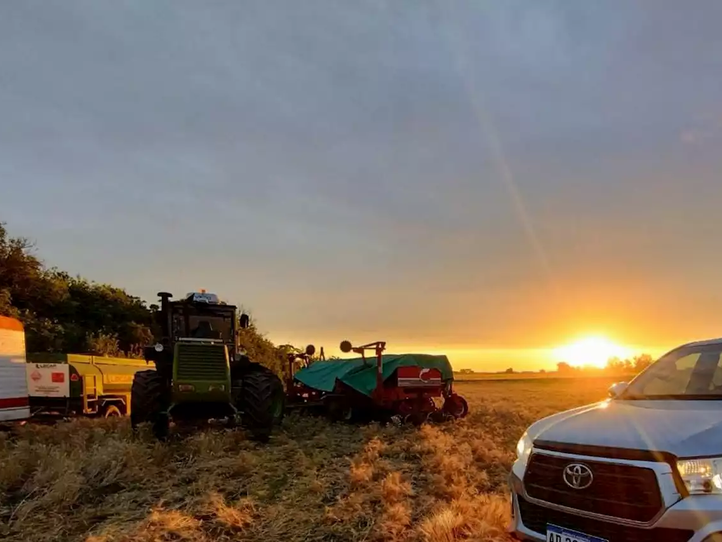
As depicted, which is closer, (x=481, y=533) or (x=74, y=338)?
(x=481, y=533)

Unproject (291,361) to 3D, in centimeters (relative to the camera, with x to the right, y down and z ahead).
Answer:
(-225, 296, 2002)

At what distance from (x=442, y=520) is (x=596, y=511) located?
7.85 feet

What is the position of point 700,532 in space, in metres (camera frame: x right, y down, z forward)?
(1.82, 1.40, 3.35)

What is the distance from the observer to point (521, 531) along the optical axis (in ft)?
14.1

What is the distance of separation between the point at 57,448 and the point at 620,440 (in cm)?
924

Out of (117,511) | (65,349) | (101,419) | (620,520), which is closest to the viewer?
(620,520)

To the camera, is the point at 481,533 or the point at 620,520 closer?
the point at 620,520

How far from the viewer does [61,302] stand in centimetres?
2872

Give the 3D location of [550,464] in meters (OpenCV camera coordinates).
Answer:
(1.27, 1.30, 4.16)

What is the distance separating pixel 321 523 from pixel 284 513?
0.55 m

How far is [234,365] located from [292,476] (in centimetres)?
468

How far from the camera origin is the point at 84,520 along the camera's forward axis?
6459 millimetres

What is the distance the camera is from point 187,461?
9.37 meters

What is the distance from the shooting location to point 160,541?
5775 mm

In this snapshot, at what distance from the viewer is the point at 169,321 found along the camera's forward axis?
12.7 metres

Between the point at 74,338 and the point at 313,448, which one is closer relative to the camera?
the point at 313,448

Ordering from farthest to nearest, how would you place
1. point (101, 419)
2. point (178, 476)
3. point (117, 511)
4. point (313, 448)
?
point (101, 419) → point (313, 448) → point (178, 476) → point (117, 511)

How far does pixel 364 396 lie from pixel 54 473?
8.94 meters

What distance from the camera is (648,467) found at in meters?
3.61

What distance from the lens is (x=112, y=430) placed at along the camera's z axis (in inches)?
499

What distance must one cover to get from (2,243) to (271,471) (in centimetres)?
2291

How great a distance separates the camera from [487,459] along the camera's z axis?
32.0 ft
